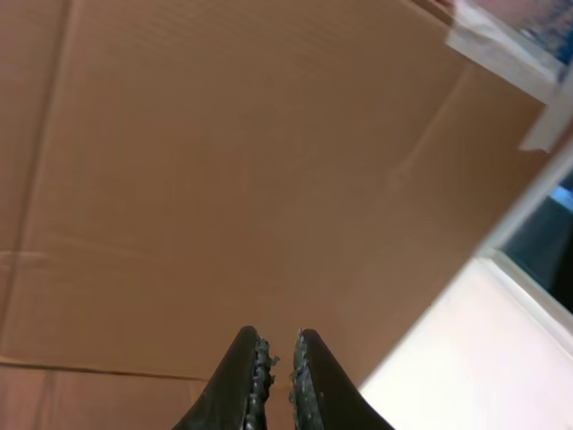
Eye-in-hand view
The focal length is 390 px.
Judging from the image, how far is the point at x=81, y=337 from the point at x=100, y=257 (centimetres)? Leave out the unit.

13.7

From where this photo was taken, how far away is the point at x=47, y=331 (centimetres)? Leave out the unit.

48.3

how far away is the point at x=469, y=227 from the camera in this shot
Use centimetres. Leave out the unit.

57.6

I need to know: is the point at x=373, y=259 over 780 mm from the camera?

No.

